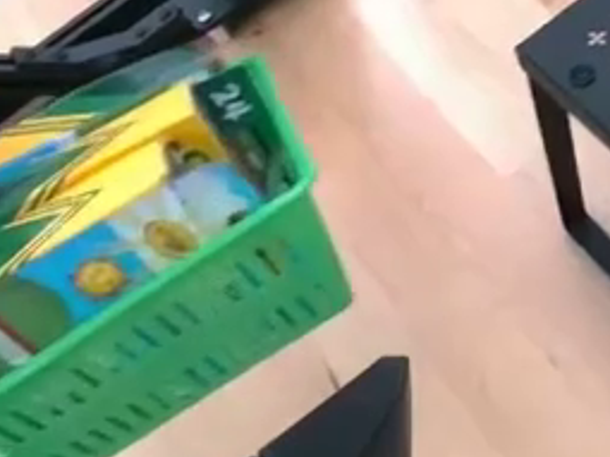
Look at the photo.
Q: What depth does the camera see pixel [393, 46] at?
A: ~51.3 cm
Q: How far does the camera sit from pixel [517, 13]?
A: ~48.4 cm
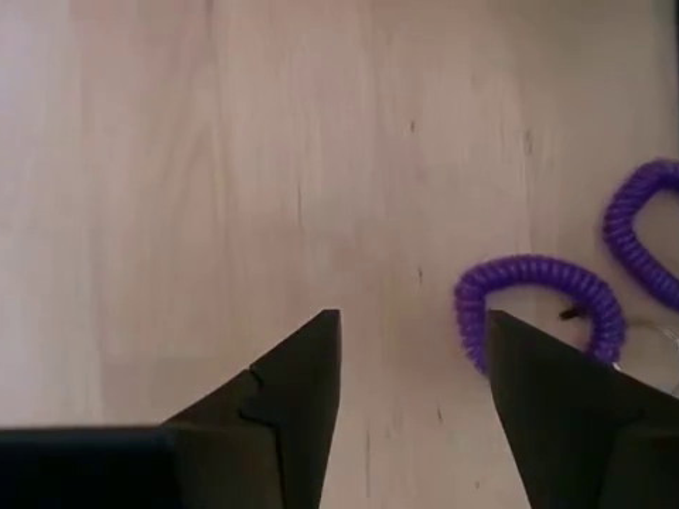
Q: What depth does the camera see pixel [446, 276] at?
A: ~15.9 cm
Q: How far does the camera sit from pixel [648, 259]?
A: ~15.0 cm
